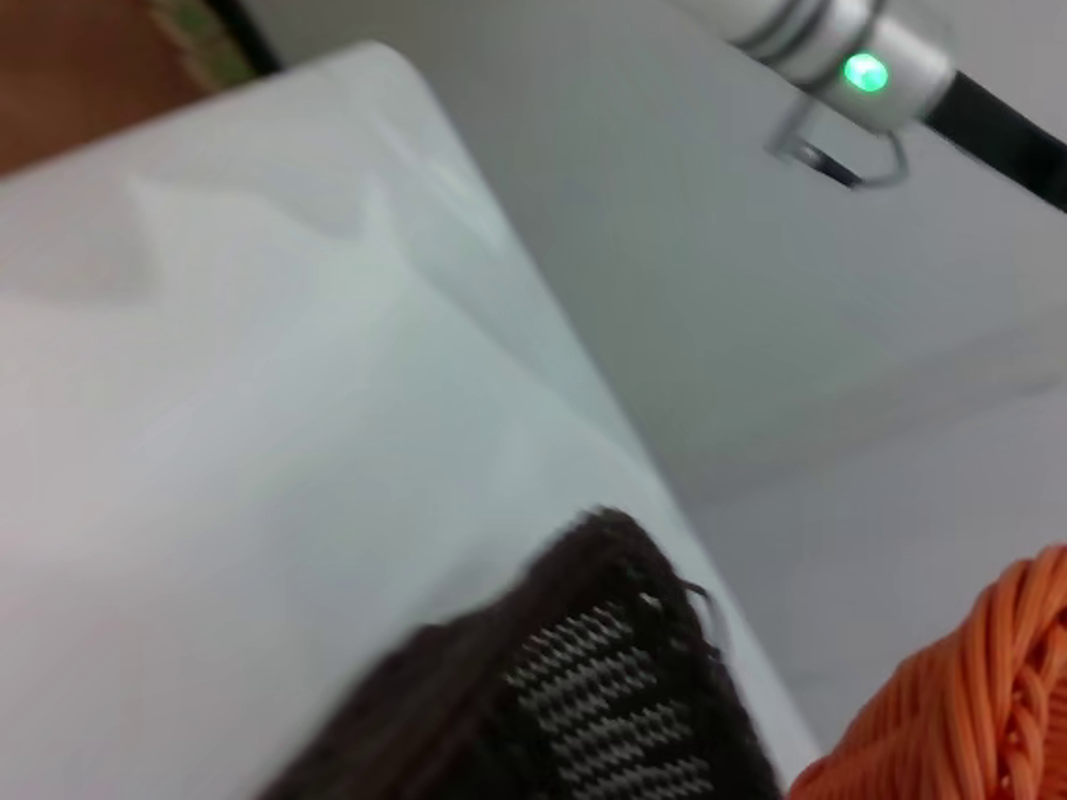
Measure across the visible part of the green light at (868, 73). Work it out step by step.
Physical size ≈ 1.9 cm
Opposite edges: (848, 59), (885, 85)
Size in pixels = √((885 − 848)² + (85 − 59)²) = 45 px
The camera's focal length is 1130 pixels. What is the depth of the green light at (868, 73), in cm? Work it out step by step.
Depth = focal length × physical size / size in pixels = 1130 × 1.9 / 45 = 47.7 cm
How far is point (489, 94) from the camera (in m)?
1.498
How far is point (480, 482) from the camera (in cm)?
51.2
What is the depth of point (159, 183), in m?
0.411
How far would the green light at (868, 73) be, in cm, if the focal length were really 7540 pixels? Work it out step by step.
Depth = focal length × physical size / size in pixels = 7540 × 1.9 / 45 = 318.4 cm
